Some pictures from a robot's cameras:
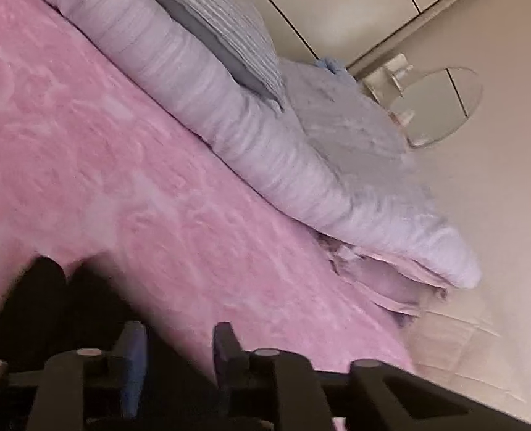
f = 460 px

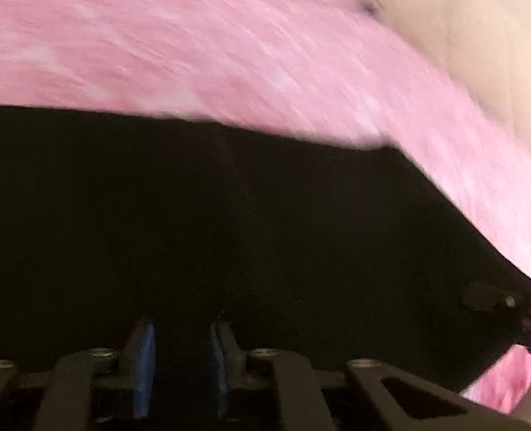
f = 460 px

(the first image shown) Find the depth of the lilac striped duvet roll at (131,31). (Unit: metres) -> The range from the camera to the lilac striped duvet roll at (131,31) is 0.595 m.
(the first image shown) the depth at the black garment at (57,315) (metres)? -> The distance between the lens and the black garment at (57,315) is 0.280 m.
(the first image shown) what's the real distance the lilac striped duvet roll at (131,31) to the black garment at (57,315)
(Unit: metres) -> From the lilac striped duvet roll at (131,31) to the black garment at (57,315) it is 0.458 m.
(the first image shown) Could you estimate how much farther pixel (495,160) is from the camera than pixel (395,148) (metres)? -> From the viewpoint, pixel (495,160) is farther than pixel (395,148) by approximately 0.407 m.
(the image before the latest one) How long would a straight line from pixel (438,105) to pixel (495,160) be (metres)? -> Pixel (495,160) lies at a distance from pixel (438,105) of about 0.435 m.
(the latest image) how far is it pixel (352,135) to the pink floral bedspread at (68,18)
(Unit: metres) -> The actual distance between pixel (352,135) and the pink floral bedspread at (68,18) is close to 0.340 m.
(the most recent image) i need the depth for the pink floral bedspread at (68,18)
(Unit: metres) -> The pink floral bedspread at (68,18) is at a depth of 0.432 m.
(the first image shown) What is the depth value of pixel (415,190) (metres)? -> The distance between the lens and pixel (415,190) is 1.115 m.
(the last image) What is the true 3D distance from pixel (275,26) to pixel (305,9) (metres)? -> The direct distance between pixel (275,26) and pixel (305,9) works out to 0.228 m.
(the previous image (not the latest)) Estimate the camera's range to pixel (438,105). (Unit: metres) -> The range from the camera to pixel (438,105) is 1.978 m.
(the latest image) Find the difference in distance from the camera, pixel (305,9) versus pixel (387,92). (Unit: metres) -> Compared with pixel (387,92), pixel (305,9) is farther from the lens by 0.167 m.
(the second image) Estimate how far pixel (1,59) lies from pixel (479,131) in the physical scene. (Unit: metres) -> Going straight from pixel (479,131) to pixel (1,59) covers 0.824 m.
